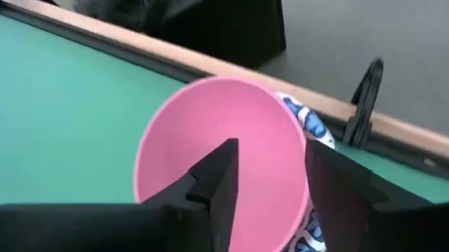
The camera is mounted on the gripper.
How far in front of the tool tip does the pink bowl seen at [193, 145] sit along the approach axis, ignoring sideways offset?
Approximately 0.139 m
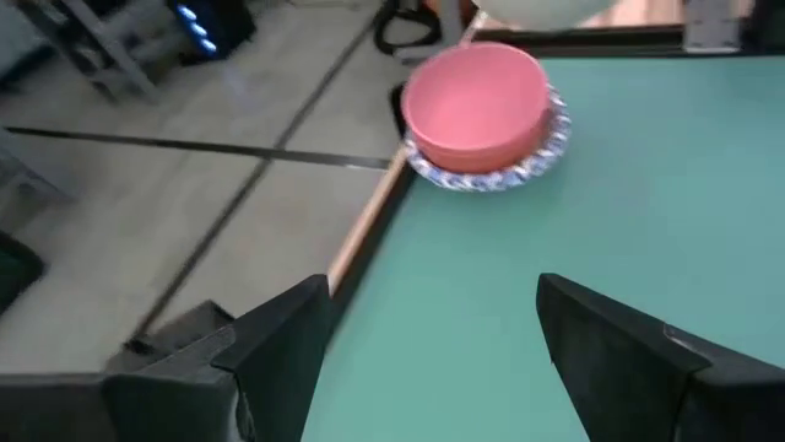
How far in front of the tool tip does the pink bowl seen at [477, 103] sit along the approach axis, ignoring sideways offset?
Approximately 0.376 m
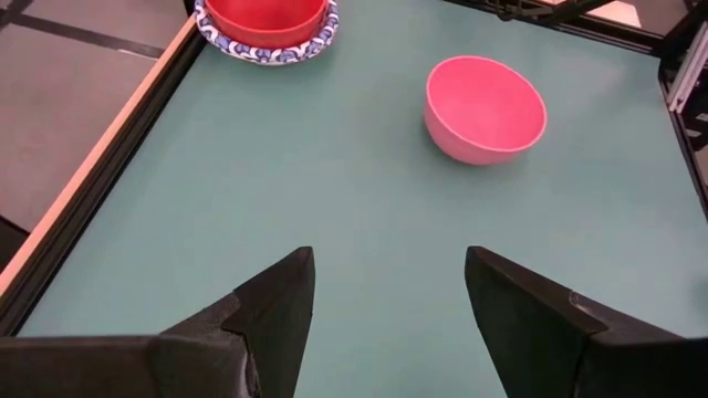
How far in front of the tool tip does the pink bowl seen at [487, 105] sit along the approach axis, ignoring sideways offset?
Approximately 0.404 m
